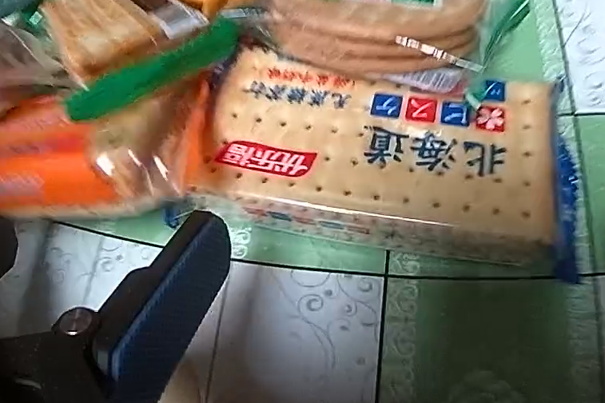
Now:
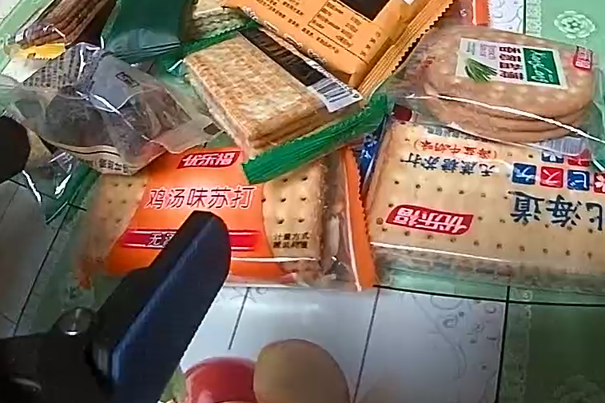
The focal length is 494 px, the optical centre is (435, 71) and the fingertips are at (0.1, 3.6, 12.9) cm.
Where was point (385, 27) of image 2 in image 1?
out of view
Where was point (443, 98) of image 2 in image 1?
[284, 18]
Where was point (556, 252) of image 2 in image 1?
[421, 202]
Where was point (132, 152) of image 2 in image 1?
out of view
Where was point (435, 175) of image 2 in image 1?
[278, 107]
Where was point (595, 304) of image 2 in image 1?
[497, 277]
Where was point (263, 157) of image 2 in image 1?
[89, 90]
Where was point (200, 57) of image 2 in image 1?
[54, 1]
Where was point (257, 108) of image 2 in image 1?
[92, 39]
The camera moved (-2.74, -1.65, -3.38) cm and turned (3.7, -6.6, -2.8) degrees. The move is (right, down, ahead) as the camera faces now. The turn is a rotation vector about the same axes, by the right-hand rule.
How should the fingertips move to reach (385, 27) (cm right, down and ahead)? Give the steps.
In image 1: out of view, so can't triangulate
Estimated depth ≈ 21.7 cm
Right of the camera = (x - centre x) × depth / focal length = (385 - 435) × 21.7 / 494 = -2.2 cm
Down from the camera = (y - centre y) × depth / focal length = (27 - 71) × 21.7 / 494 = -1.9 cm
From the fingertips = (right, down, depth) - fingertips = (-2.2, -1.9, 21.7) - (0.1, 3.6, 12.9) = (-2.3, -5.5, 8.8) cm
Would the fingertips close on that exact spot? no
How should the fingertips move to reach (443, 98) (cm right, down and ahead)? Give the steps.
In image 1: (284, 18)
Lens distortion: small
Without the rotation = (284, 18) rotated by (-3.7, 6.6, 2.8) degrees = (347, 45)
Disparity in x = 347 - 443 = -96 px
Pixels from centre = 347 - 435 = -88 px
Depth = (focal length × move right - pixels from centre × move ahead) / disparity = (494 × (-2.74) - (-88) × (-3.38)) / (-96) = (-1353.56 - 297.44) / (-96) = -1651 / (-96) = 17.2 cm
Right of the camera = (x - centre x) × depth / focal length = (443 - 435) × 17.2 / 494 = 0.3 cm
Down from the camera = (y - centre y) × depth / focal length = (98 - 71) × 17.2 / 494 = 0.9 cm
From the fingertips = (right, down, depth) - fingertips = (0.3, 0.9, 17.2) - (0.1, 3.6, 12.9) = (0.2, -2.7, 4.3) cm
Would the fingertips close on that exact spot? no
